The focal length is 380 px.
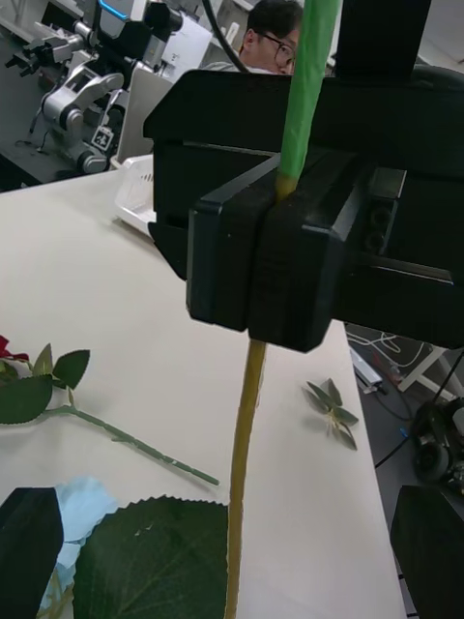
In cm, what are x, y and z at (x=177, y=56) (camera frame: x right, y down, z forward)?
(-37.5, -181.4, 268.6)

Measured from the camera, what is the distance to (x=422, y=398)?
112.43 inches

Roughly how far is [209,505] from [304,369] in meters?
0.472

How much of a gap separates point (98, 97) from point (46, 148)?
626 mm

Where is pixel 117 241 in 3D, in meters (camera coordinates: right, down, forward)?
(-0.207, -0.126, 0.696)

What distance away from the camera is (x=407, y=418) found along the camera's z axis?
2.490m

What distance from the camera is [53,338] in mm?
432

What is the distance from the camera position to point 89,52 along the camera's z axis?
6.797ft

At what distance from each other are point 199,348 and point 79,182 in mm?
507

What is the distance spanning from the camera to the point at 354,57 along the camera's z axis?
133 millimetres

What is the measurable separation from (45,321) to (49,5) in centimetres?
661.3

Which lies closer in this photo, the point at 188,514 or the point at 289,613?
the point at 188,514

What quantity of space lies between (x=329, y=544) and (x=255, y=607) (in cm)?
12.3

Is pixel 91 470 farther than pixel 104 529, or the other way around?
pixel 91 470

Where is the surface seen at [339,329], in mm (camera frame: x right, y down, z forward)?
(268, 48, 926)

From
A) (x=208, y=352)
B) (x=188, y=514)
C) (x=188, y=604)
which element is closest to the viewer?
(x=188, y=604)

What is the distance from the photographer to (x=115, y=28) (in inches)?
72.87

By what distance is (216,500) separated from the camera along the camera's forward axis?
14.76 inches

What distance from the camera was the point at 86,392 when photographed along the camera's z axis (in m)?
0.399

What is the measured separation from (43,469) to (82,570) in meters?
0.133

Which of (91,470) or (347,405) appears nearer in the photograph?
(91,470)

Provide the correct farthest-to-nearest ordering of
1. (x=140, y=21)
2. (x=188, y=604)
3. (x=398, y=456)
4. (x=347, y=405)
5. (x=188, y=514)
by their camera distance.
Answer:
(x=398, y=456) > (x=140, y=21) > (x=347, y=405) > (x=188, y=514) > (x=188, y=604)

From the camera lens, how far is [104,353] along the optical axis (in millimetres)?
456
